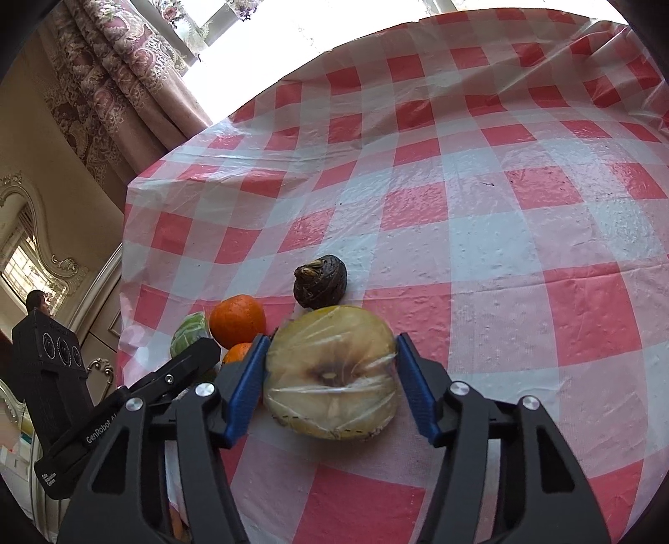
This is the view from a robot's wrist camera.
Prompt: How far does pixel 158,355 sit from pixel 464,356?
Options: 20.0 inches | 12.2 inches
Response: 12.2 inches

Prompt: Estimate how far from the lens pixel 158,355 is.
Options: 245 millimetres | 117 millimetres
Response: 245 millimetres

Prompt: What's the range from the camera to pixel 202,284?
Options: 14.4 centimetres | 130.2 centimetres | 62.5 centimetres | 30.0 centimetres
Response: 30.0 centimetres

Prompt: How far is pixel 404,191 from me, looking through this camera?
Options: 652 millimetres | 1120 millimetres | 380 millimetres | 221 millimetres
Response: 221 millimetres

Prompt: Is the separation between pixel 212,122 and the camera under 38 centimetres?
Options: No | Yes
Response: No

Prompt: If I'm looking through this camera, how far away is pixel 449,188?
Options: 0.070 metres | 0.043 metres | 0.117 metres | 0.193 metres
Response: 0.193 metres

